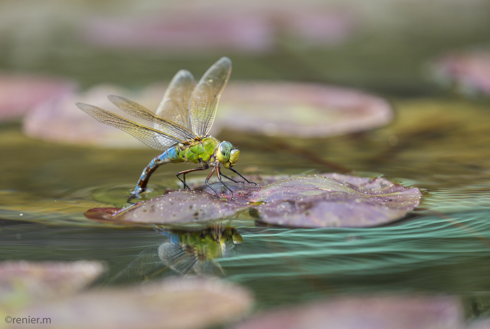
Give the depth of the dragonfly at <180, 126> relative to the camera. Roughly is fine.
27 centimeters
